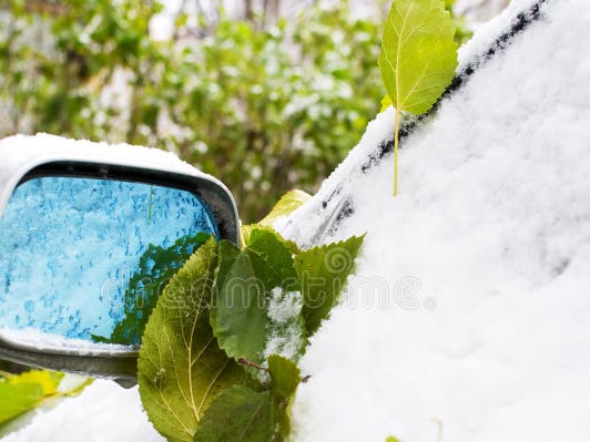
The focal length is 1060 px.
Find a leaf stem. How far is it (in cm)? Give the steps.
Pixel: (396, 151)
Opposite edges: (395, 195), (397, 108)
Span in pixels = √((397 − 395)² + (195 − 108)²) = 87 px
Actual span ≈ 6.1 cm
Distance from the camera = focal length × actual span ÷ span in pixels = 1060 × 6.1 ÷ 87 = 74.3 cm
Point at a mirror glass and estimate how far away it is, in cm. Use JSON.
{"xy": [88, 258], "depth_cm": 79.2}
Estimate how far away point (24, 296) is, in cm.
76.7
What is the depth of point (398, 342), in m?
0.663
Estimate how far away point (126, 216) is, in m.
0.809
